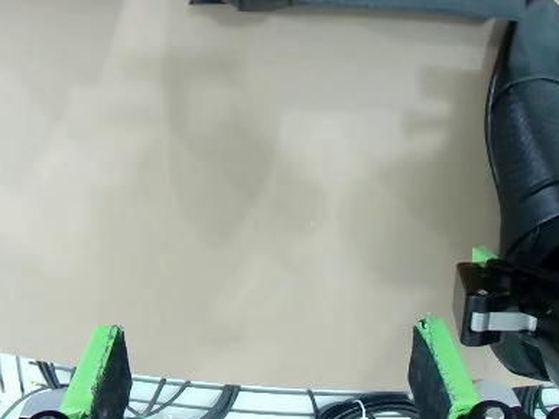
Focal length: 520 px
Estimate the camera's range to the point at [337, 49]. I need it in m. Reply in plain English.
Its depth is about 0.356 metres.
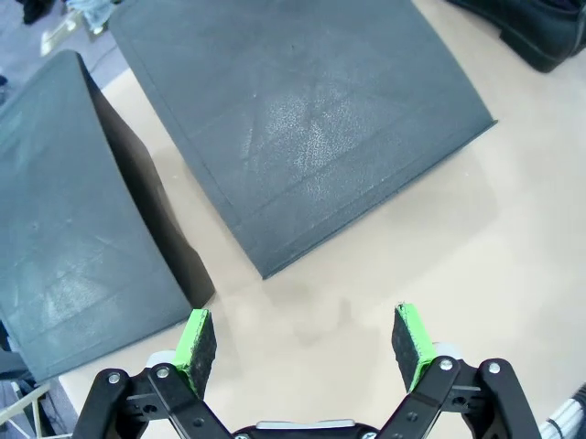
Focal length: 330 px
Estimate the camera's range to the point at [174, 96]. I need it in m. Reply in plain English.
Its depth is about 0.211 metres.
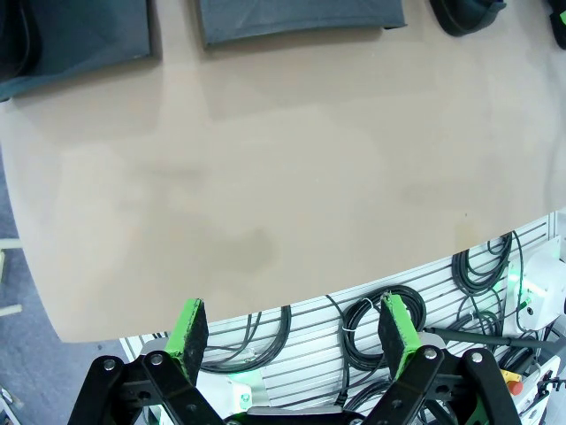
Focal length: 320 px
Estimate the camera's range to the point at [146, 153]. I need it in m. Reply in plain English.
Its depth is about 0.328 metres.
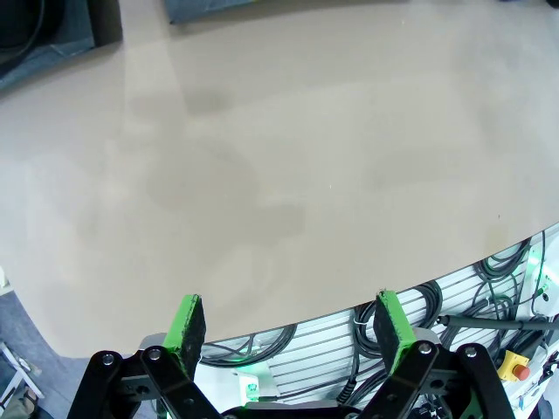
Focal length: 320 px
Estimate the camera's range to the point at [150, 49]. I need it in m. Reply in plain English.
Its depth is about 0.223 metres.
